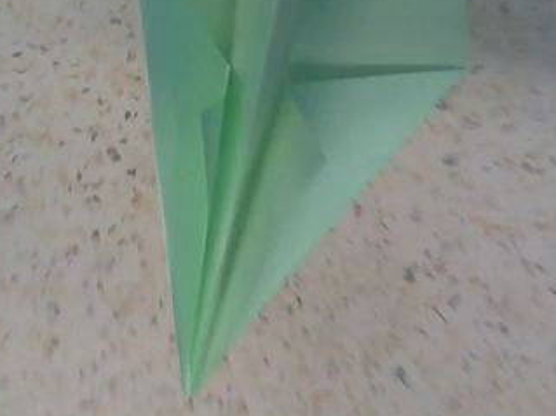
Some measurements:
Along the camera's viewing axis, the paper plane at 291,82 is 8.2 inches out.
The distance from the camera to the point at 60,140 is 8.3 inches.
The distance from the camera to the point at 216,77 is 8.2 inches.
The camera sees the point at 150,406 at a depth of 8.4 inches.
The paper plane at 291,82 and the point at 216,77 are 0.9 inches apart.
The point at 382,232 appears at a camera distance of 8.3 inches.
